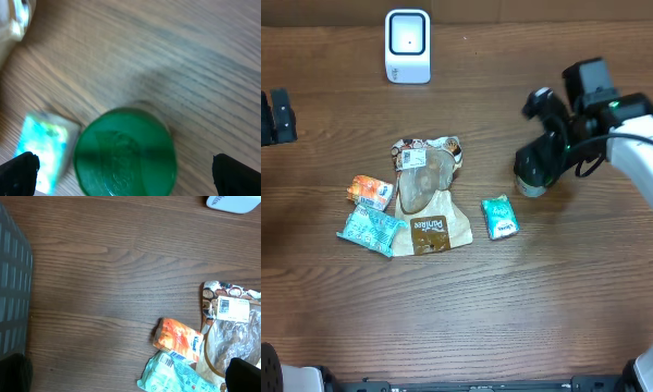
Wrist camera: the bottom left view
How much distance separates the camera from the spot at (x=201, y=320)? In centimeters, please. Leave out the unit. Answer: 37.3
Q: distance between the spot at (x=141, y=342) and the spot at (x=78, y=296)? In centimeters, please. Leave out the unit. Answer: 13.6
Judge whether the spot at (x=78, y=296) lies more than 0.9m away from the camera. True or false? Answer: False.
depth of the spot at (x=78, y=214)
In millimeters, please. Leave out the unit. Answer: 366
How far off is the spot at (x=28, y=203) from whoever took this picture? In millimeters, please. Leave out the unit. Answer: 358
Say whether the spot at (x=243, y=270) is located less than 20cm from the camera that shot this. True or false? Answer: False.
